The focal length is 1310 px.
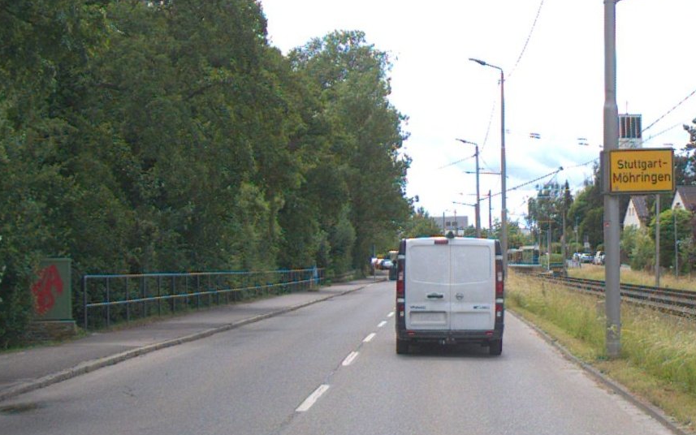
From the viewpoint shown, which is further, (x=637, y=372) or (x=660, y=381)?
(x=637, y=372)

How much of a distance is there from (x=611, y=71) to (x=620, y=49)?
1.29 feet

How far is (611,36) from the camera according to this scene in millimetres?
19829

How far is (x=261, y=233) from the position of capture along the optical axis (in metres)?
56.5

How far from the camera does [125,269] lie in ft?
112

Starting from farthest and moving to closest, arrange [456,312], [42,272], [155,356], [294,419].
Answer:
[42,272]
[155,356]
[456,312]
[294,419]

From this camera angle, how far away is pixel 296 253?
75294mm

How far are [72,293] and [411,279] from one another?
10294 mm

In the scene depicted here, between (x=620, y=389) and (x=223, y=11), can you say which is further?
(x=223, y=11)

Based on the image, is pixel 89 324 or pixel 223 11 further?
pixel 223 11

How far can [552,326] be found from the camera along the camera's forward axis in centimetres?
2979

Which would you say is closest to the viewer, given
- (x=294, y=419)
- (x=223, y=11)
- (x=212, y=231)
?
(x=294, y=419)

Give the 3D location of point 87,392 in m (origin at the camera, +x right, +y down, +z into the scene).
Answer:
(-3.27, 2.11, 16.88)

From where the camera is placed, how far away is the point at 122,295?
34.1 m

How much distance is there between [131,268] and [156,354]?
41.3 ft

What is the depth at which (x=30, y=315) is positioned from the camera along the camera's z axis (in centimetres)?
2719

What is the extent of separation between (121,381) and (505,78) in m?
35.9

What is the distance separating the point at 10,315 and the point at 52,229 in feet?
7.87

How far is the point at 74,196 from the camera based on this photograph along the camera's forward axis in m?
30.4

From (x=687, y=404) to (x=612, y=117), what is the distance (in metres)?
7.40

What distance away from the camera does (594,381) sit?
17515mm

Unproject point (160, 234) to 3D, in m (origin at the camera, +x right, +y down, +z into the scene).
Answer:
(-5.42, 0.47, 38.97)

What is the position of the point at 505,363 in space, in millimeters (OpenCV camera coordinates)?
(2454, 2165, 20307)
